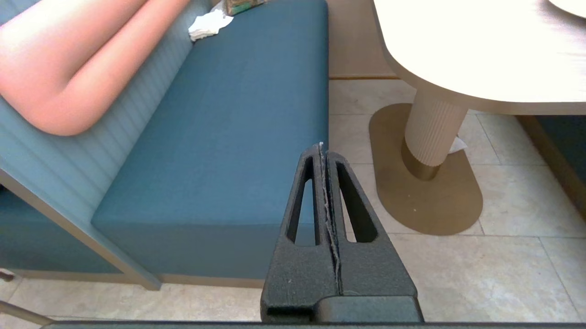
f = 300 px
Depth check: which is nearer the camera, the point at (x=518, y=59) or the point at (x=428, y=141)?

Between the point at (x=518, y=59) and the point at (x=428, y=141), the lens is nearest to the point at (x=518, y=59).

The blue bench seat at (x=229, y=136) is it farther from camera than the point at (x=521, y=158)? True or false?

False.

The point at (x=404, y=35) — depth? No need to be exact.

Relative to the camera, the point at (x=404, y=35) sits at a depth of 47cm.

